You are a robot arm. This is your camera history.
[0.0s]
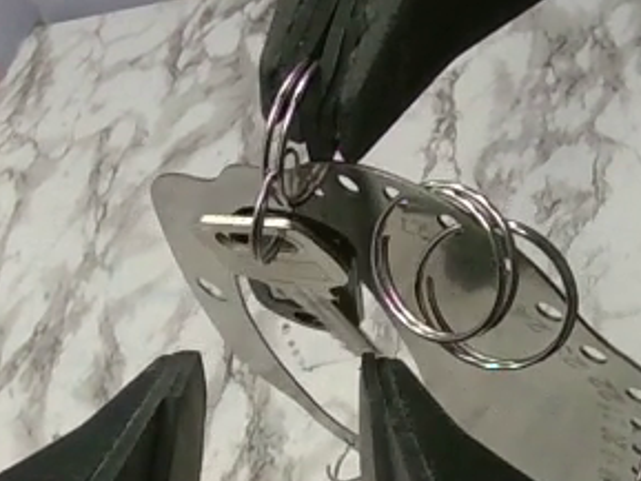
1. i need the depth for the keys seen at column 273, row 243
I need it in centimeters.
13.9cm.
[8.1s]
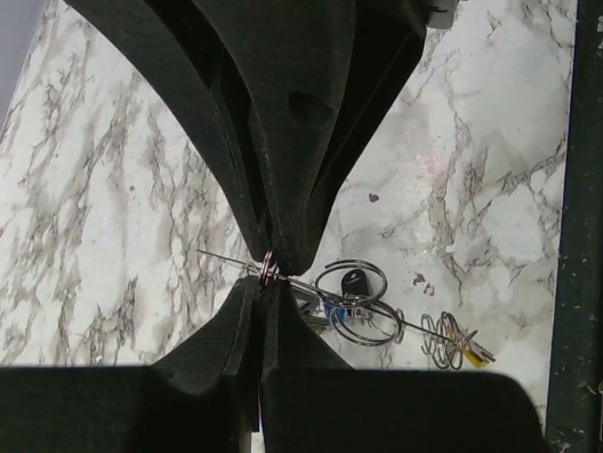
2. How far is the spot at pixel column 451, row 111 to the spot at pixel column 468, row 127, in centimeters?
2.1cm.
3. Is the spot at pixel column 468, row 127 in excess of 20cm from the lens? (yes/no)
Yes.
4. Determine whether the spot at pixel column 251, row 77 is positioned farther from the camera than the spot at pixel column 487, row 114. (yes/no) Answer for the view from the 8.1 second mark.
No.
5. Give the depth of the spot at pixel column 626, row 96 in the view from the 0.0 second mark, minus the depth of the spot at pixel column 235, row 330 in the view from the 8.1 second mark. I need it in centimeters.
44.9cm.
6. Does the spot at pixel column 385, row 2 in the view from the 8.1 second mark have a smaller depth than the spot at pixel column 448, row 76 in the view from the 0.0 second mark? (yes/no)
Yes.
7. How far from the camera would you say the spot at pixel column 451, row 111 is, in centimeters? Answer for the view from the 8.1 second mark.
37.8cm.
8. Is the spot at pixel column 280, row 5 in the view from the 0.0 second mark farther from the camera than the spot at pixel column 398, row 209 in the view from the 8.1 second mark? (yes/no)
No.
